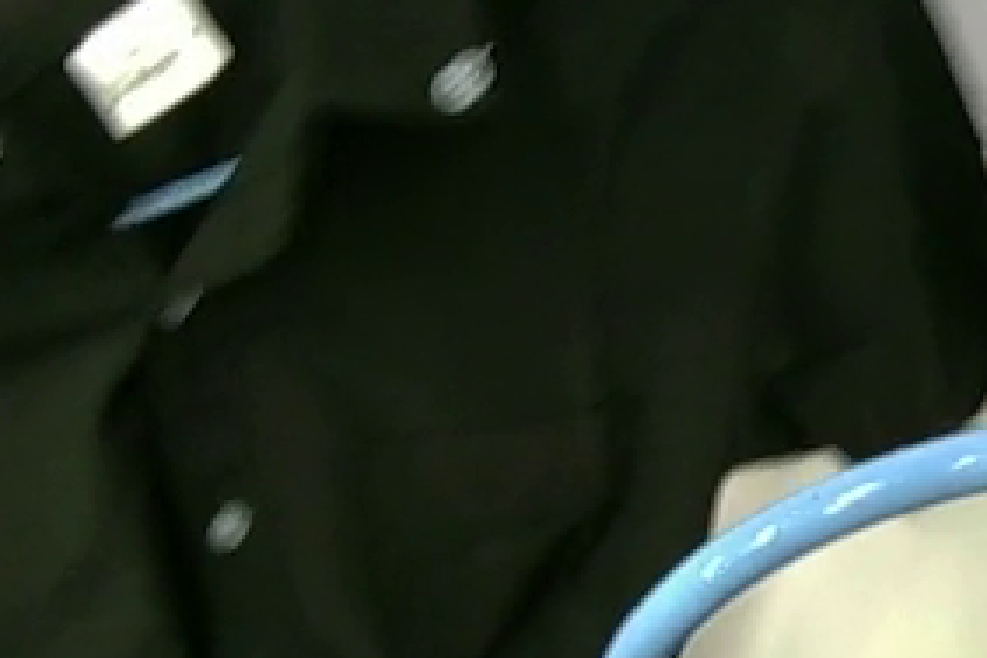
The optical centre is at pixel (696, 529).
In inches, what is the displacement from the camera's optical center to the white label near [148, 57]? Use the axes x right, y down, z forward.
(-5.8, -5.0, 14.4)
